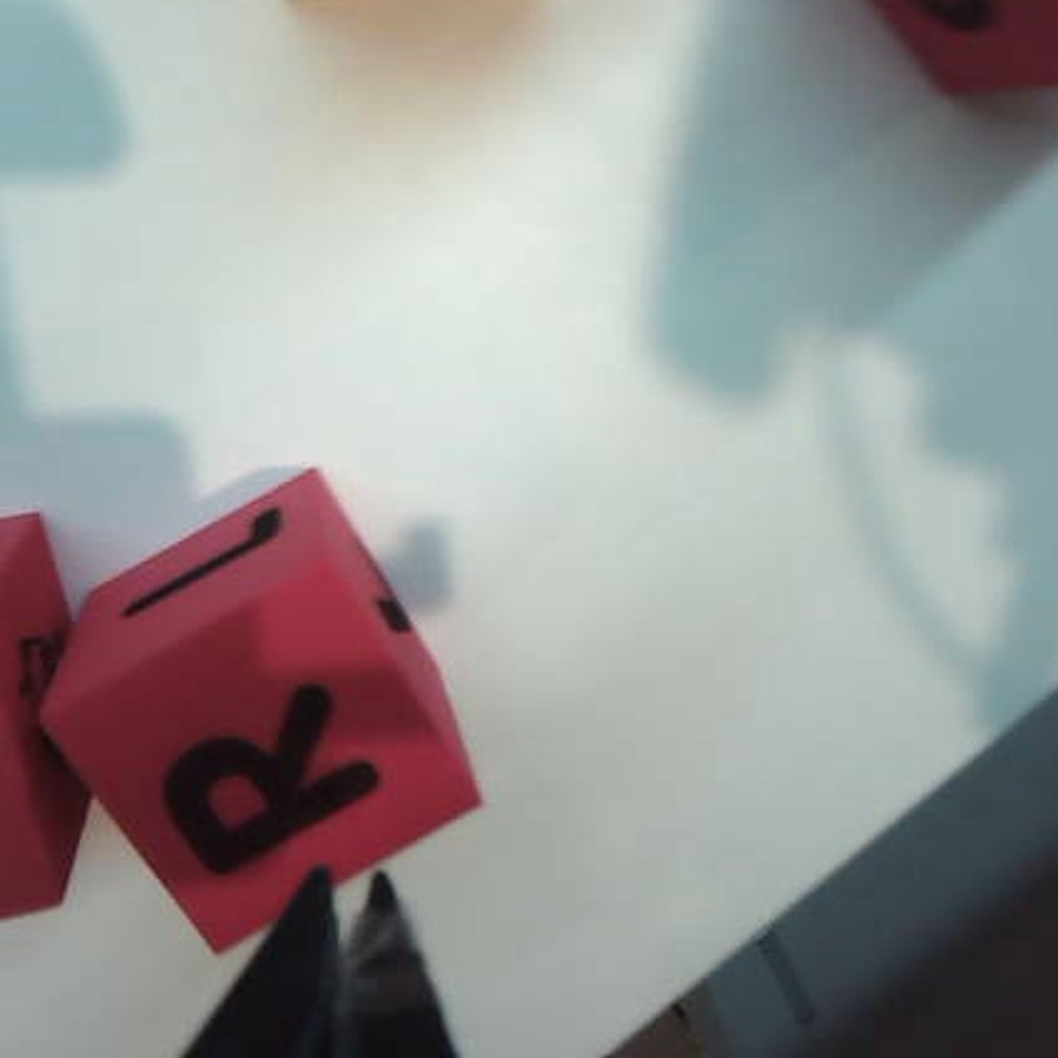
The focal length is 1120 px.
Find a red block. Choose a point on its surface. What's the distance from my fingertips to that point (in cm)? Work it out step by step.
Where the fingertips would meet: at (348, 916), depth: about 9.5 cm
Red block: at (247, 704), depth: about 17.6 cm
Ahead = object depth - fingertip depth = 17.6 - 9.5 = 8.1 cm
Right of the fingertips: about -2.4 cm
Down from the fingertips: about -0.1 cm
Straight-line distance = sqrt(ahead^2 + right^2 + down^2) = sqrt(8.1^2 + (-2.4)^2 + (-0.1)^2) = 8.4 cm
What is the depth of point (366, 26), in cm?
20.3
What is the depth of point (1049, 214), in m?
0.232
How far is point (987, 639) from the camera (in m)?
0.255
